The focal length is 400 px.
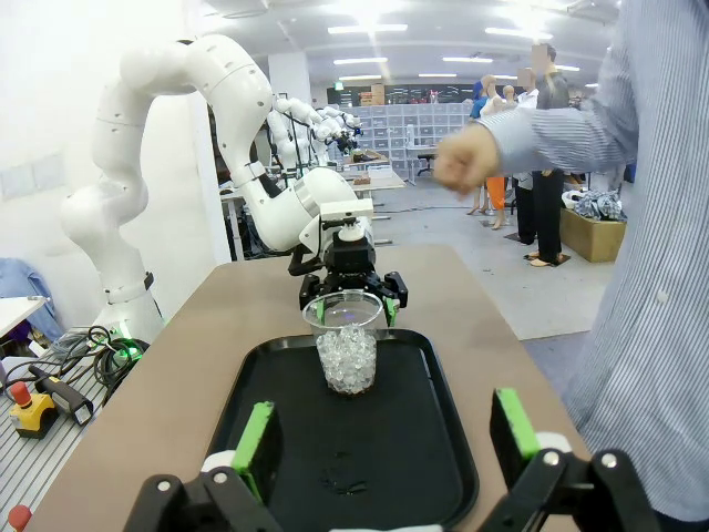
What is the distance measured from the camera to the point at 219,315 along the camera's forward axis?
2.357 ft

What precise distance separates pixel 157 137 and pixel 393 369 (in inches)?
66.37

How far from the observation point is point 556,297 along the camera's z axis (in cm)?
264.3

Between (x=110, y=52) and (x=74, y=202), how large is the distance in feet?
4.839

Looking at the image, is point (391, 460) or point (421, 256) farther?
point (421, 256)

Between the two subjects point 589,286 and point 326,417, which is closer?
point 326,417

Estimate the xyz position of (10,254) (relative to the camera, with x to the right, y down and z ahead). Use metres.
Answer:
(-2.161, -0.157, 1.945)

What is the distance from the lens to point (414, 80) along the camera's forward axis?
5.499 metres

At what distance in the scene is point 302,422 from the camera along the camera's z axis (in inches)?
16.47

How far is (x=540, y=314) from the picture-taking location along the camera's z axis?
96.42 inches

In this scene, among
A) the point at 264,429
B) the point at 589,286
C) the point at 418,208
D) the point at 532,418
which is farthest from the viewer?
the point at 418,208

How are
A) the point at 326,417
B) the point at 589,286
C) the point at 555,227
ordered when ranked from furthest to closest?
the point at 555,227
the point at 589,286
the point at 326,417

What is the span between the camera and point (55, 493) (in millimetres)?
311

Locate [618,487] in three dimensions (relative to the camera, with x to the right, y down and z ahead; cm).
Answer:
(6.5, 5.0, 7.2)

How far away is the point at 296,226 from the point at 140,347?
443 millimetres

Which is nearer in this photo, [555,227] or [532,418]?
[532,418]

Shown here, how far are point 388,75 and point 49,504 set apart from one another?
617.2cm

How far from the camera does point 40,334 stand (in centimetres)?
192.4

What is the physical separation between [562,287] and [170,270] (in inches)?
104.82

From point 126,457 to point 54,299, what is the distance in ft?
7.616

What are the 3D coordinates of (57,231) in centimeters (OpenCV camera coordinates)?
(-167.9, -27.6, 190.9)

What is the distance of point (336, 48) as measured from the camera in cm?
528.0

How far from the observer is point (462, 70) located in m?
5.428
